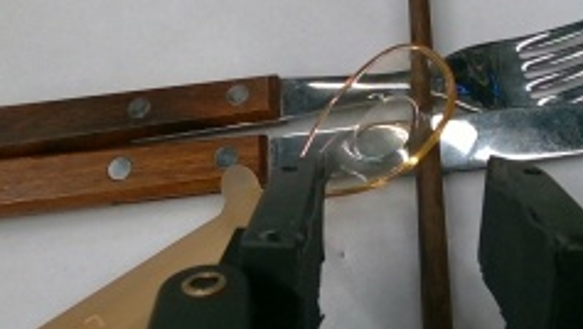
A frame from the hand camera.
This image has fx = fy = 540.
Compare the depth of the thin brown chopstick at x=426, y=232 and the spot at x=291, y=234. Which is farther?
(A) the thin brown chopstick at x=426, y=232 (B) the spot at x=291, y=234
(A)

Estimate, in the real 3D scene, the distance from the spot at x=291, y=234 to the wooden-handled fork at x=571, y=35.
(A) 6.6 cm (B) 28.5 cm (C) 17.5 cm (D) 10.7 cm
(D)

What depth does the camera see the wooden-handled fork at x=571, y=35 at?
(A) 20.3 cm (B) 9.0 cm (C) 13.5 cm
(C)

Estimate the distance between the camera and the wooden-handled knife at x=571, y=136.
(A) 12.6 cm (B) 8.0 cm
(A)

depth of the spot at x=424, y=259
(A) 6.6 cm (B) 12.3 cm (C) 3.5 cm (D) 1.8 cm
(B)

